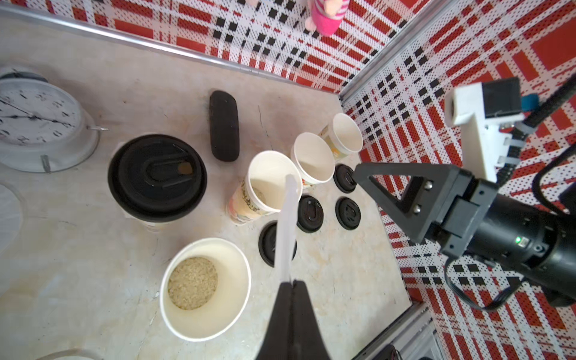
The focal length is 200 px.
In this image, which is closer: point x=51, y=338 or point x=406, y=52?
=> Point x=51, y=338
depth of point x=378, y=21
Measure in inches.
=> Around 22.8 in
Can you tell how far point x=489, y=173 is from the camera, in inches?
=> Around 6.8 in
